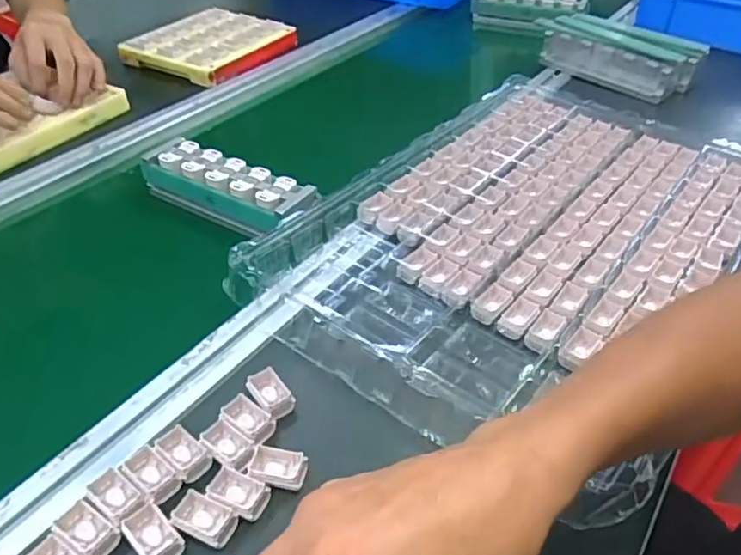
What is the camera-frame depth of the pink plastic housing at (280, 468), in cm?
38.1
